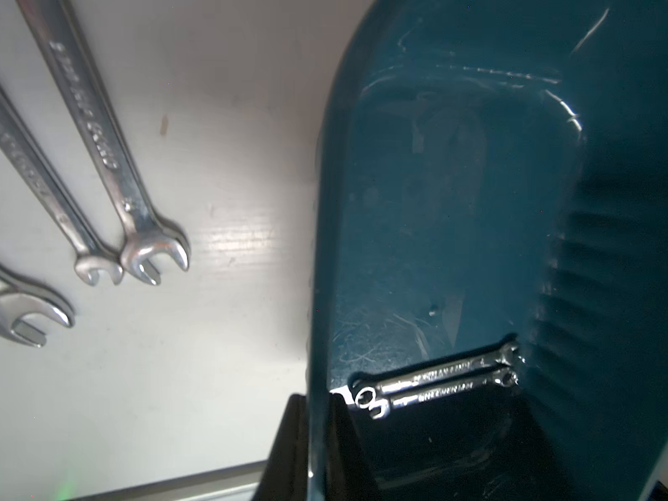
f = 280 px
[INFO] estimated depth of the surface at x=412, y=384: 16.0 cm.
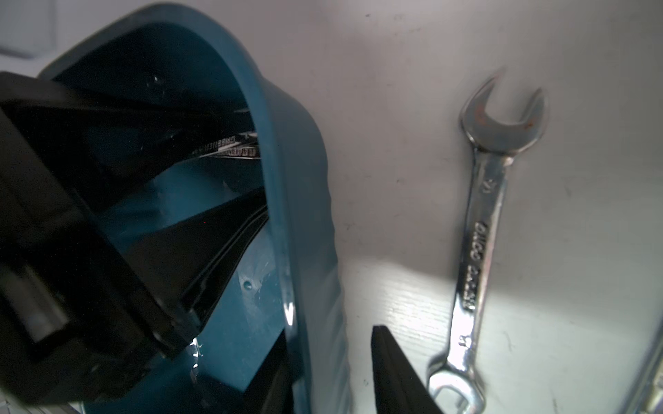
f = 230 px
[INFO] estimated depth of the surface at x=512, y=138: 9.3 cm.
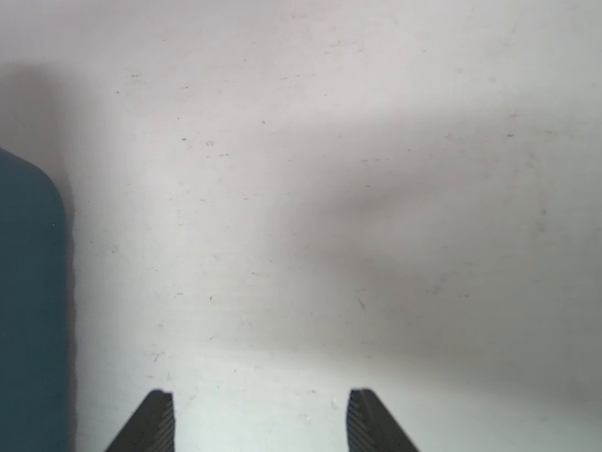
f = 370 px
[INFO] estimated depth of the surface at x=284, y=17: 18.1 cm.
